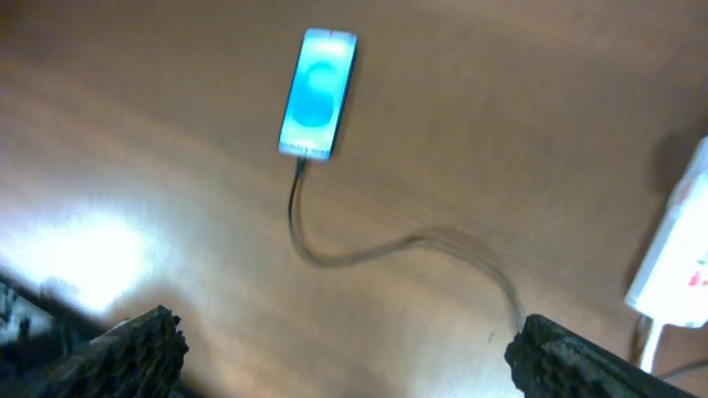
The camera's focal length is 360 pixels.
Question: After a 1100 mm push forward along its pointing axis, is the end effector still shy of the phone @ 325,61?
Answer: No

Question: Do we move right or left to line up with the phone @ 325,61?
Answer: From the hand's current position, the phone @ 325,61 is to the left.

